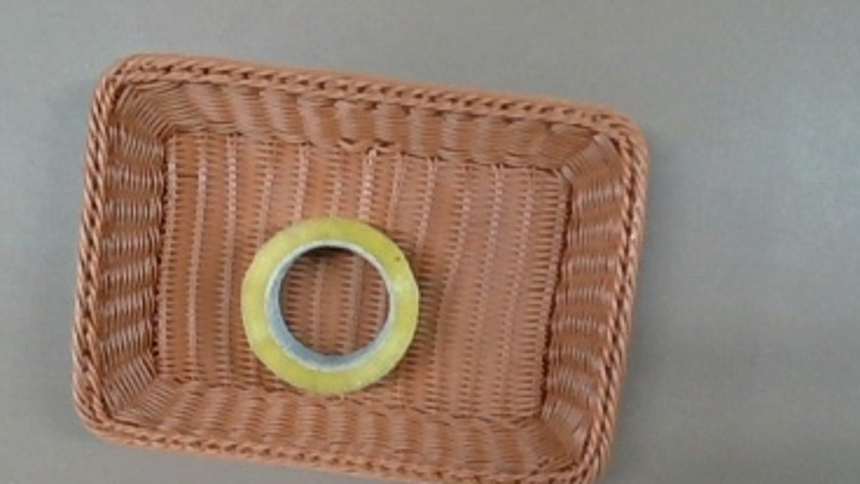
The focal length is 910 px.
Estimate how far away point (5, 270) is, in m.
0.634
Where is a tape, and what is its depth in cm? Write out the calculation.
Location: (328, 375)
Edge pixels: (241, 306), (419, 306)
Size in the image = 419 - 241 = 178 px
Physical size ≈ 11.3 cm
Distance = focal length × physical size / size in the image = 910 × 11.3 / 178 = 57.8 cm
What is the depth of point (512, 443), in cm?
61.2
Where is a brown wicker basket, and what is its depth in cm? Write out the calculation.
Location: (510, 195)
Edge pixels: (83, 240), (632, 309)
Size in the image = √((632 - 83)² + (309 - 240)²) = 553 px
Physical size ≈ 34.6 cm
Distance = focal length × physical size / size in the image = 910 × 34.6 / 553 = 56.9 cm
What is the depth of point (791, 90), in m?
0.603
